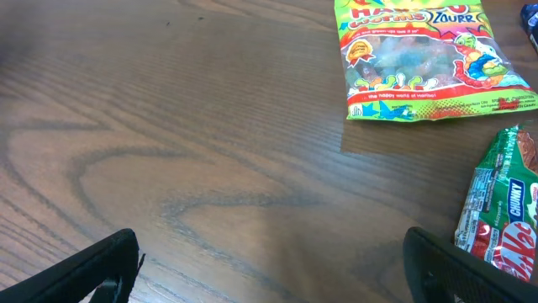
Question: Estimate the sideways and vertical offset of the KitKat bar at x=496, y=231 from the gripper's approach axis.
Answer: Move 13.1 centimetres right and 3.5 centimetres down.

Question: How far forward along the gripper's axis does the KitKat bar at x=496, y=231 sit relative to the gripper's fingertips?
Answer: The KitKat bar at x=496, y=231 is 5.0 centimetres ahead.

